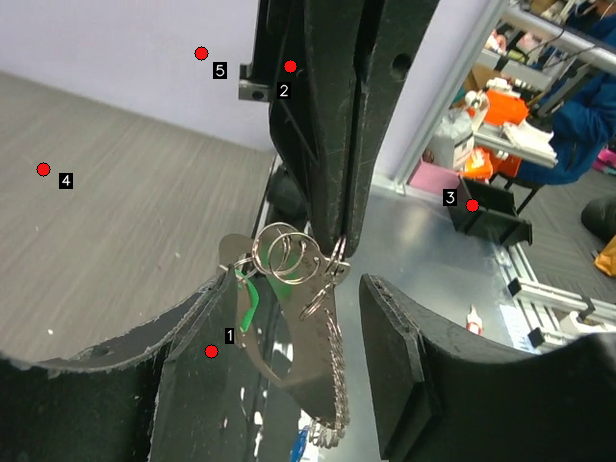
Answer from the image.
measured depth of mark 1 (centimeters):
10.1
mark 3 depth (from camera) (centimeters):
77.8
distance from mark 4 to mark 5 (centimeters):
35.6
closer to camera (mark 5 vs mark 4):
mark 4
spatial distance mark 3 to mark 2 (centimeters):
70.5
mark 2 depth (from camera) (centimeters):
16.3
